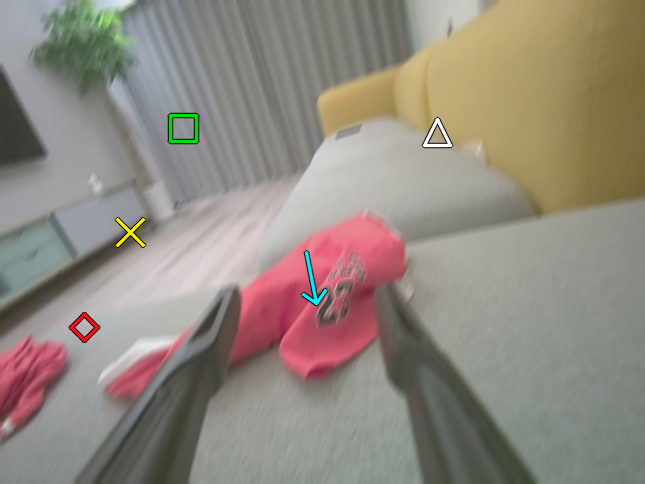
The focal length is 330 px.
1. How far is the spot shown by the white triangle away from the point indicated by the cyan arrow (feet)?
4.6 ft
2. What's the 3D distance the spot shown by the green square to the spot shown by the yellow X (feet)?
4.5 ft
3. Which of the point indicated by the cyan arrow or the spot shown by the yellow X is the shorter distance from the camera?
The point indicated by the cyan arrow
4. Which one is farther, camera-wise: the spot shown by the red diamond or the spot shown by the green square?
The spot shown by the green square
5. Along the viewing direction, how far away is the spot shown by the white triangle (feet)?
4.8 ft
